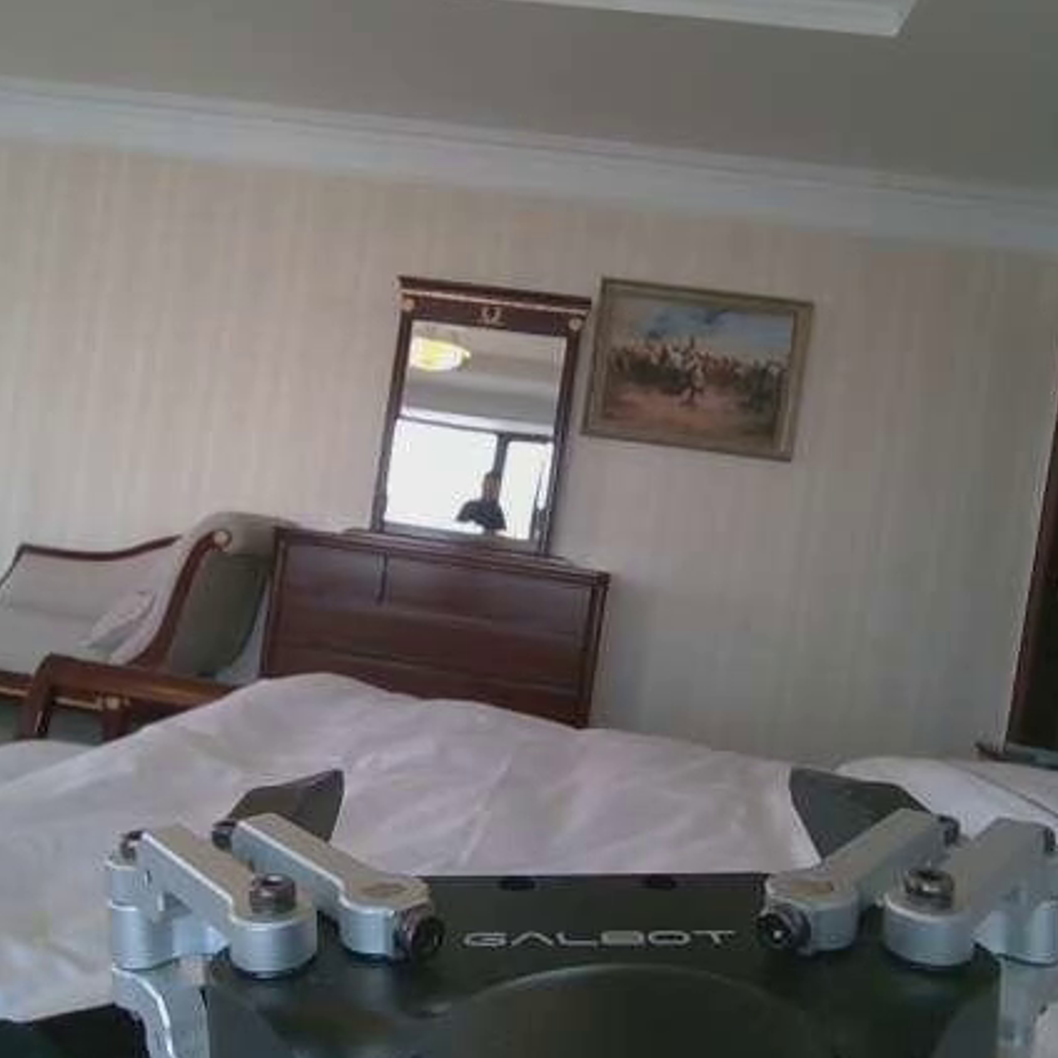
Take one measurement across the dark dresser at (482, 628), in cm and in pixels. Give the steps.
Real size ≈ 112.7 cm
Opposite edges: (271, 594), (598, 647)
Size in pixels = √((598 − 271)² + (647 − 594)²) = 331 px
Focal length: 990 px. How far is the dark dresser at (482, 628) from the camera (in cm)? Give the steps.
Distance = focal length × real size / size in pixels = 990 × 112.7 / 331 = 337.1 cm
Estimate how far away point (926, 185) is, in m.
3.60
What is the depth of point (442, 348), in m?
3.73
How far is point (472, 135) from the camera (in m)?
3.73
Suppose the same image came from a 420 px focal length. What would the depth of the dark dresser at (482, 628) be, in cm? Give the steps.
Distance = focal length × real size / size in pixels = 420 × 112.7 / 331 = 143.0 cm
